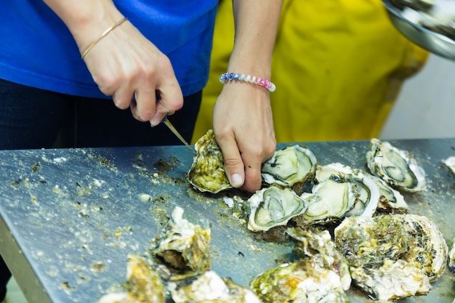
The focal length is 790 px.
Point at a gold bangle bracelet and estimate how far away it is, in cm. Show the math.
Position in the image: (102, 36)
Opposite edges: (81, 56), (126, 17)
Apparent size = sqrt((126 - 81)**2 + (56 - 17)**2) = 60 px
Physical size ~ 6.0 cm
Distance = focal length * physical size / apparent size = 790 * 6.0 / 60 = 79.0 cm
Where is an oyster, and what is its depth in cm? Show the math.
Position in the image: (391, 280)
Opposite edges: (352, 276), (430, 285)
Apparent size = sqrt((430 - 352)**2 + (285 - 276)**2) = 79 px
Physical size ~ 8.2 cm
Distance = focal length * physical size / apparent size = 790 * 8.2 / 79 = 82.0 cm
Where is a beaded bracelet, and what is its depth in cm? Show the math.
Position in the image: (248, 79)
Opposite edges: (221, 75), (275, 86)
Apparent size = sqrt((275 - 221)**2 + (86 - 75)**2) = 55 px
Physical size ~ 6.7 cm
Distance = focal length * physical size / apparent size = 790 * 6.7 / 55 = 96.2 cm
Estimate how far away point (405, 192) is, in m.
1.008
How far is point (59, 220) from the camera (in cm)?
78.1
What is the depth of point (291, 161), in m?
0.959
